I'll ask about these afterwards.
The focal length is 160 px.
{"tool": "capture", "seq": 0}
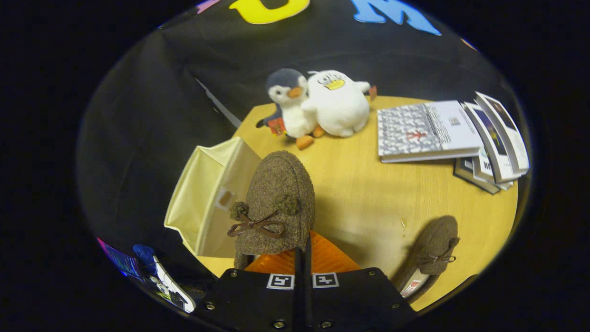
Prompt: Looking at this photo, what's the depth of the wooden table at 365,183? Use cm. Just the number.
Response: 31.3

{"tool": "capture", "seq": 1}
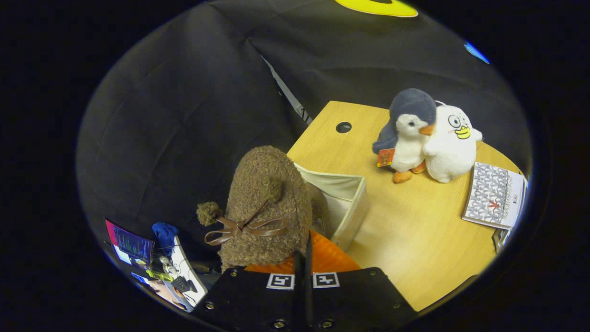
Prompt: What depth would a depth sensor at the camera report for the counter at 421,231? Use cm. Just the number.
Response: 23.6

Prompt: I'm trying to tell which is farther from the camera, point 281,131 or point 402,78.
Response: point 281,131

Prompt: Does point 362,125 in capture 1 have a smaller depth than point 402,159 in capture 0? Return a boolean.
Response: false

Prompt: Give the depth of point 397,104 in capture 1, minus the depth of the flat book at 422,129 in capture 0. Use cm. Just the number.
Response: -4.0

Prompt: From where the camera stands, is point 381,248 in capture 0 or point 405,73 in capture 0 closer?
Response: point 381,248 in capture 0

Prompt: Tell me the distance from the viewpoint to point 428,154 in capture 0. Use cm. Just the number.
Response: 23.2

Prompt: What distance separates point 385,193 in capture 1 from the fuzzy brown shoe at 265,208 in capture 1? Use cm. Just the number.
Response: 33.3

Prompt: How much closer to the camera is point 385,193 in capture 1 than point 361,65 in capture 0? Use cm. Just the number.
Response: 8.1

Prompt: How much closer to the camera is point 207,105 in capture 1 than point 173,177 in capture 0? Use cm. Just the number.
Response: 10.0

